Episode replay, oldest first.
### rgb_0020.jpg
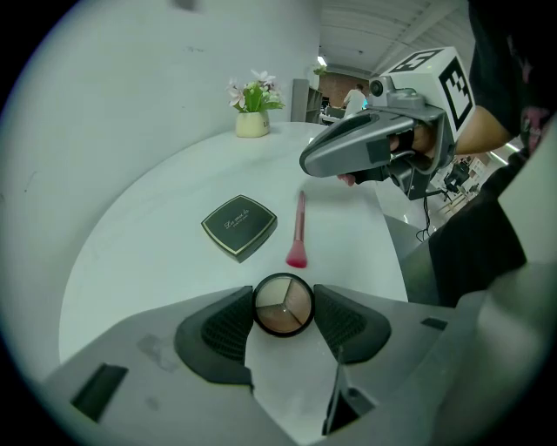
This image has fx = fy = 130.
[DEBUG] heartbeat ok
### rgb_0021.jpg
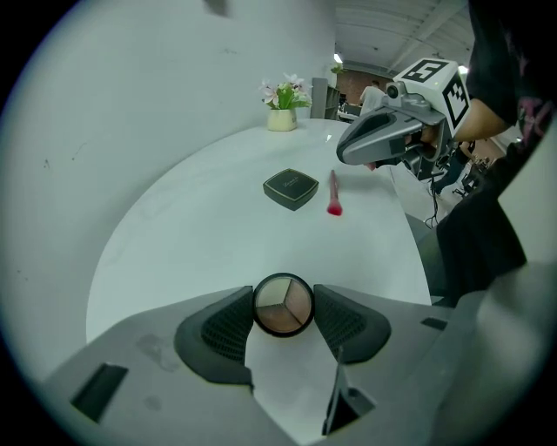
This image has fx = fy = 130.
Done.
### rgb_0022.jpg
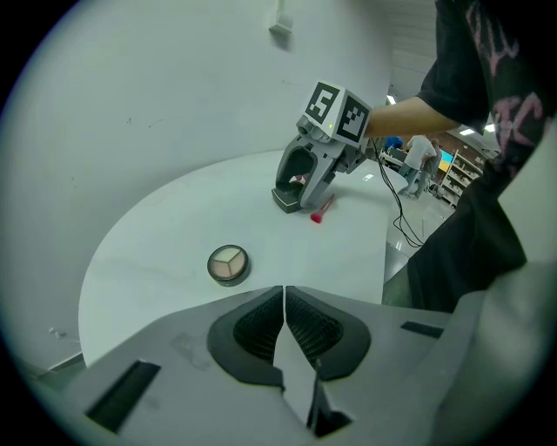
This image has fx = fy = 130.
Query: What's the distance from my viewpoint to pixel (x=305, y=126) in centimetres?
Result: 17.4
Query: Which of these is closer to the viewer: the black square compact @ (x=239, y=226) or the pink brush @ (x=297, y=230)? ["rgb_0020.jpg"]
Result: black square compact
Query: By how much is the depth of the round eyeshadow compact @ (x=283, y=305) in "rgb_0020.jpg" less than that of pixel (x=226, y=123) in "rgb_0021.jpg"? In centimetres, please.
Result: 29.9
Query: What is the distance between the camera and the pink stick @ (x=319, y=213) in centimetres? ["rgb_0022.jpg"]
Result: 23.4
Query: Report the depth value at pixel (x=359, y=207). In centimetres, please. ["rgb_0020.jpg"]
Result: 18.7
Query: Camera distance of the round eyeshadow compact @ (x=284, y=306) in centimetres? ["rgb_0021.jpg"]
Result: 9.3
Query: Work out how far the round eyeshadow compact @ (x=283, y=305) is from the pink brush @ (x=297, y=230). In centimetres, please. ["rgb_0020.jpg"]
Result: 8.4
